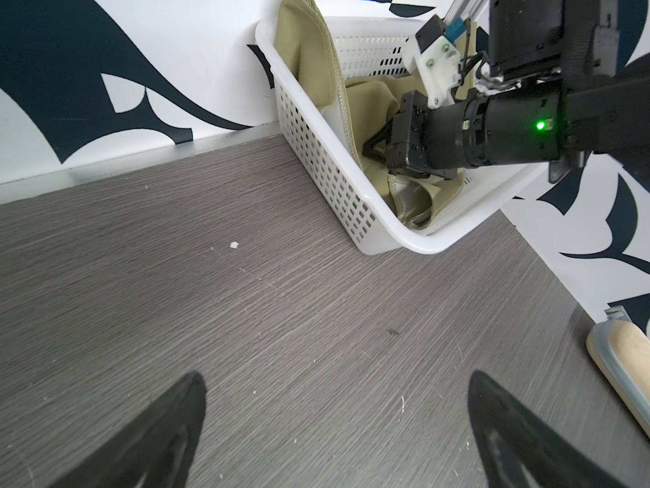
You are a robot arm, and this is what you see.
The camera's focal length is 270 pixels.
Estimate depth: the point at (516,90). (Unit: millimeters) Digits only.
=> 189
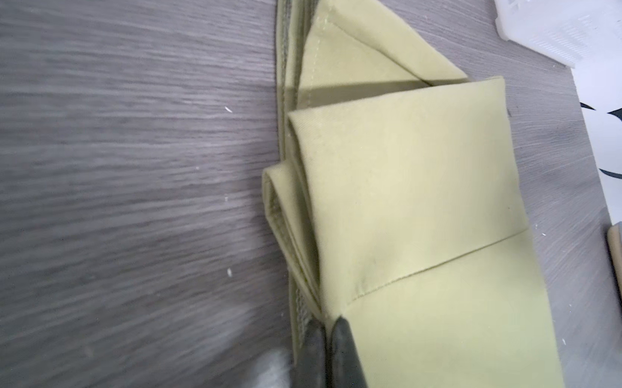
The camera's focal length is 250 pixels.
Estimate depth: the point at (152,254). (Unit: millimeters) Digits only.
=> 89
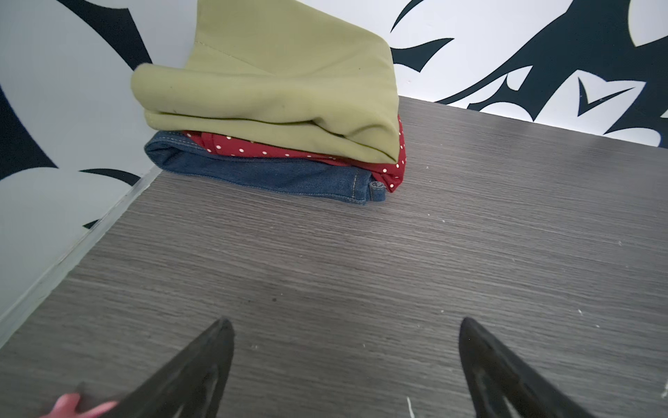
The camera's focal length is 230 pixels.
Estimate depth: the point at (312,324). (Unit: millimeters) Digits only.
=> 161
